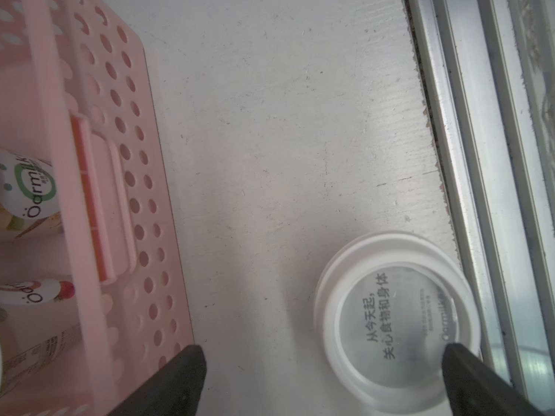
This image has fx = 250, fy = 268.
1. Suppose the picture is shown in a mirror. Does the white-lidded cup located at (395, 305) then appear on the right?
no
2. If the white-lidded cup were shoved to the left across the picture, would it head toward the edge or the middle?
the middle
